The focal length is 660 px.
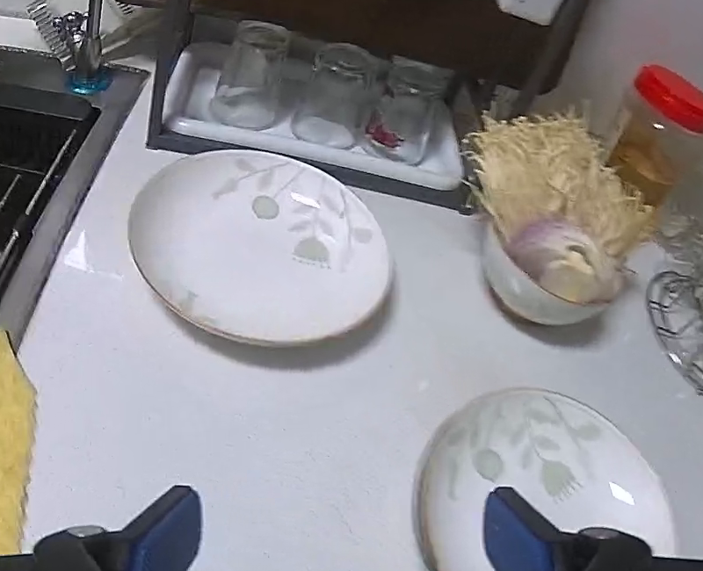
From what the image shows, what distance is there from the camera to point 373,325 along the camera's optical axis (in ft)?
1.569

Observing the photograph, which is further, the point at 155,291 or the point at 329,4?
the point at 329,4

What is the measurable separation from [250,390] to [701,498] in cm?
37.2

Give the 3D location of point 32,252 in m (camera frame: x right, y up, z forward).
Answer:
(-0.222, 0.027, 0.425)

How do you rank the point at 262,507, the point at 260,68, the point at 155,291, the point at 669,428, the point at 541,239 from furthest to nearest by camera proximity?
the point at 260,68 > the point at 669,428 > the point at 541,239 > the point at 155,291 > the point at 262,507

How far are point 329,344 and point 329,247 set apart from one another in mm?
85

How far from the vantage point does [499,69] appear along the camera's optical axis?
1.853ft

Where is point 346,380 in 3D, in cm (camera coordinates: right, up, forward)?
(-0.3, -6.3, 43.9)

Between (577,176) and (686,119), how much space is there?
0.191 meters

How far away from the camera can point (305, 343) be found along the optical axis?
42.0 cm

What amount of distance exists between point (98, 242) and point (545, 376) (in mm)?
352

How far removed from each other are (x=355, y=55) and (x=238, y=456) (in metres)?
0.362

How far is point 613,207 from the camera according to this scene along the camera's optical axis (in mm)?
512

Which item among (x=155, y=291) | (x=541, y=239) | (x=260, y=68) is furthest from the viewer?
(x=260, y=68)

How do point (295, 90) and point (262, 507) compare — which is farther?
point (295, 90)

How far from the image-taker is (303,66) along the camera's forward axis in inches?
22.44

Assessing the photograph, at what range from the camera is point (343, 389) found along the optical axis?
0.432 metres

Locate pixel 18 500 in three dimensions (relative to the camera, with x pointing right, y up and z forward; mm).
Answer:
(-182, -114, 313)

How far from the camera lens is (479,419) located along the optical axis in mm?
404

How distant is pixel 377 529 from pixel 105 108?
0.426 meters

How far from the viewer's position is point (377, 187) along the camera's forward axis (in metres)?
0.580

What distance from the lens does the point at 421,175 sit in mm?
579

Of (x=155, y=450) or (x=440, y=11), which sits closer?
(x=155, y=450)
